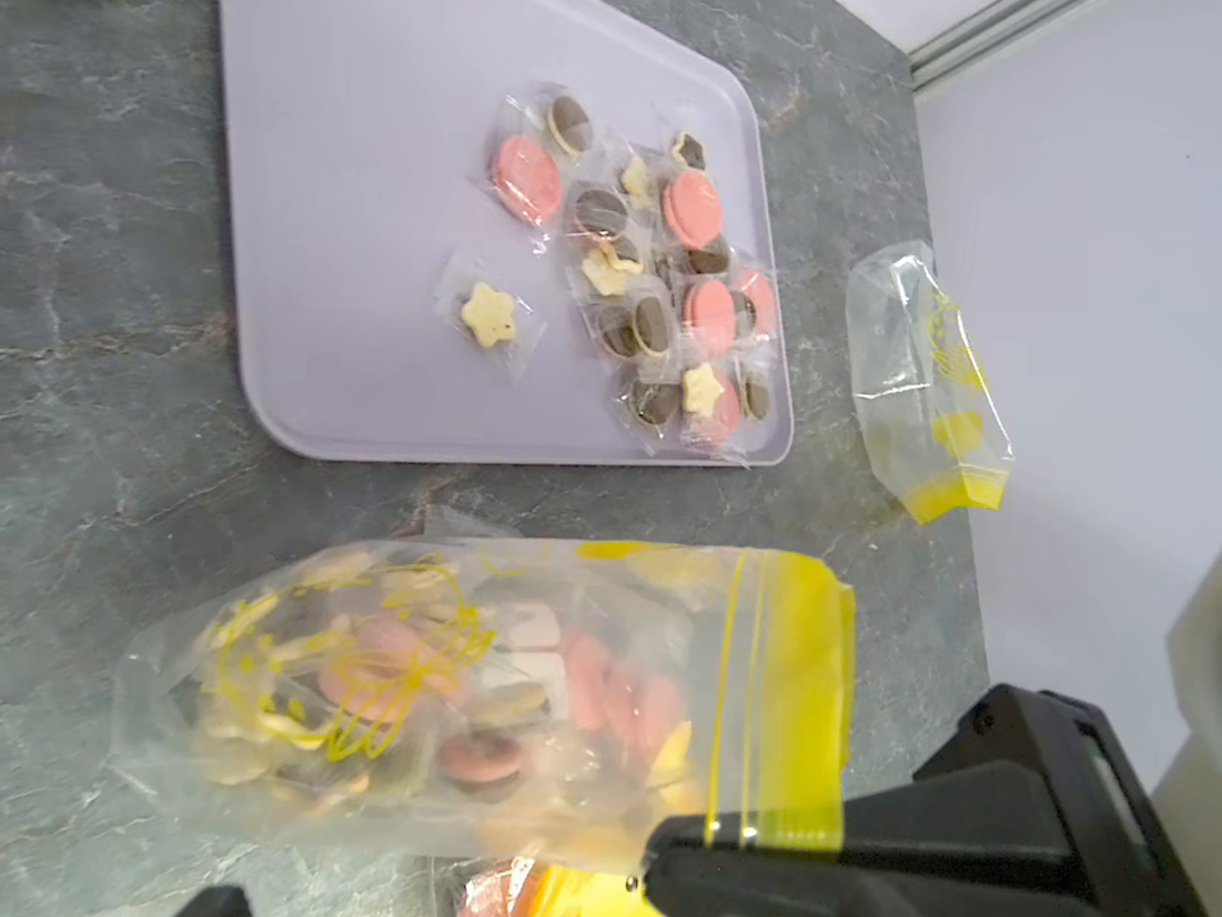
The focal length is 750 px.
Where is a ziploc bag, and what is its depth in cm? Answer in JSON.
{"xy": [930, 423], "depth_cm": 57.2}
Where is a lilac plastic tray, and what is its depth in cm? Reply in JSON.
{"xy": [390, 21], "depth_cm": 37.5}
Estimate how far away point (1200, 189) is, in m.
0.63
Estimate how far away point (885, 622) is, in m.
0.60
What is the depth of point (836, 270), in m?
0.62
